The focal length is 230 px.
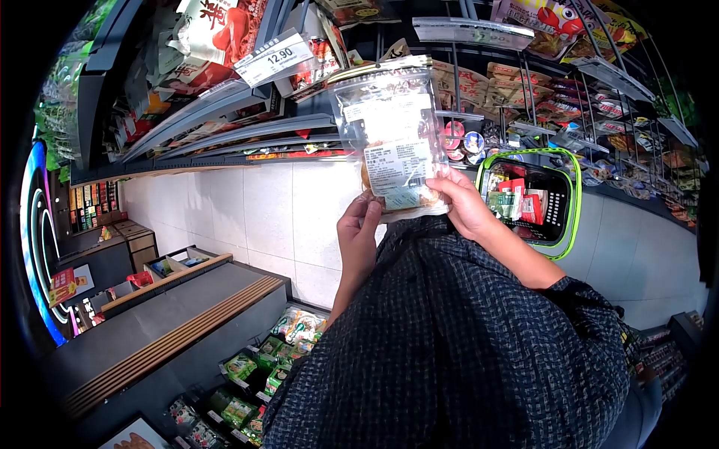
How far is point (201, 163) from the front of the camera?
1.228 meters

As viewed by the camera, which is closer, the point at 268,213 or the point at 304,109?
the point at 304,109

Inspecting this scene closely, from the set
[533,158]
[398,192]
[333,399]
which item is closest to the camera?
[333,399]

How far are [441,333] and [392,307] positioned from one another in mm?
80

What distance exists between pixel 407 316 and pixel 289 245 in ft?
5.758

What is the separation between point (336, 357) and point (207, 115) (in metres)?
0.616

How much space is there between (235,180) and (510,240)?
7.449ft

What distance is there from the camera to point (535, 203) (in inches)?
39.28

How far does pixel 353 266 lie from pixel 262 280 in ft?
5.498

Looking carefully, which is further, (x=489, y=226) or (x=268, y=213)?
(x=268, y=213)

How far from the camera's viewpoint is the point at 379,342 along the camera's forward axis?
25.5 cm

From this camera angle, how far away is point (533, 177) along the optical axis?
3.551 ft

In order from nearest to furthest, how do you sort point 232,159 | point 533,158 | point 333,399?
1. point 333,399
2. point 533,158
3. point 232,159

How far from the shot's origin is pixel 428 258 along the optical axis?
32.8 centimetres

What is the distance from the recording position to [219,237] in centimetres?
223.0

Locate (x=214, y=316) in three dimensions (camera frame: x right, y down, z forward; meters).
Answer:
(-0.918, 0.538, 1.115)

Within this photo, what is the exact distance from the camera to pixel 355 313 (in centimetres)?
31.1

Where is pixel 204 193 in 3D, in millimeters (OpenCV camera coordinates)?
(-1824, -402, 2134)

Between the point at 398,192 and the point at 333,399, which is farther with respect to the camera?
the point at 398,192

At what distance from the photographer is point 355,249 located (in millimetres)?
347

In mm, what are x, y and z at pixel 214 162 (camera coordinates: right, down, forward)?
(-1072, -475, 1340)

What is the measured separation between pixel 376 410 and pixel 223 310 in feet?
4.627

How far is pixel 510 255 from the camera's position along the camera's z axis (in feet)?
1.003
